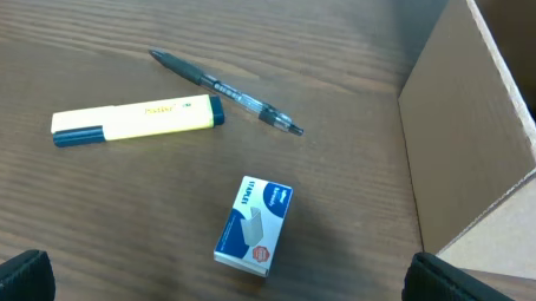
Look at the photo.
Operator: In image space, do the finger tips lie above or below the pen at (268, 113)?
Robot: Below
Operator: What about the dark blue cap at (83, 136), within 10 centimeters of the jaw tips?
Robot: Nope
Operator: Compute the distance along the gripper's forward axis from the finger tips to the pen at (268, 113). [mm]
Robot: 187 millimeters
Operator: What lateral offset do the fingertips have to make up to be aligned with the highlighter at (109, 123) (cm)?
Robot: Left 7.8 centimeters
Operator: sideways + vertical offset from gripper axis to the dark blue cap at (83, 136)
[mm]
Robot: Left 95 millimeters, down 40 millimeters
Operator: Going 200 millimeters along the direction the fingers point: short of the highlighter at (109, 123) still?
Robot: Nope
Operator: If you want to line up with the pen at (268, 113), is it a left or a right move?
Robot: Right
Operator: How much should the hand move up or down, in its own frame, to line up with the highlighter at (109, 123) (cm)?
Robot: Down 3.3 centimeters
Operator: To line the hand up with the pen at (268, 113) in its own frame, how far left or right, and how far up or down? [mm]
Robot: Right 31 millimeters, down 35 millimeters
